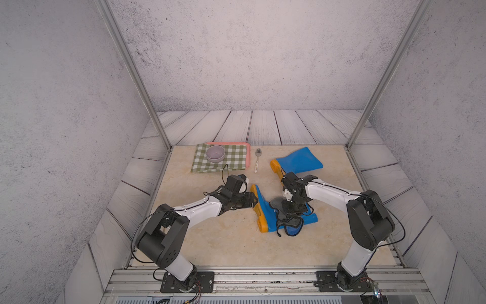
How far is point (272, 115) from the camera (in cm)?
110.9
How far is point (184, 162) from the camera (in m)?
1.16
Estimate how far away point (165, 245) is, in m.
0.45
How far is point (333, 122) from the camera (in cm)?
113.9
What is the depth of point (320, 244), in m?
0.84
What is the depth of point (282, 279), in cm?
75.9
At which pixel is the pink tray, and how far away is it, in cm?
(247, 144), 122.9 cm
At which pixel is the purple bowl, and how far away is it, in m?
(215, 153), 1.139 m
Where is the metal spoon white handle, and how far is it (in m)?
(258, 152), 1.181 m
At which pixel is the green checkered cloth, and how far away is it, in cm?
(235, 158), 116.3 cm
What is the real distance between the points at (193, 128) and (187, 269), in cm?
79.2
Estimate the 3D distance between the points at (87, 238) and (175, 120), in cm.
70.4
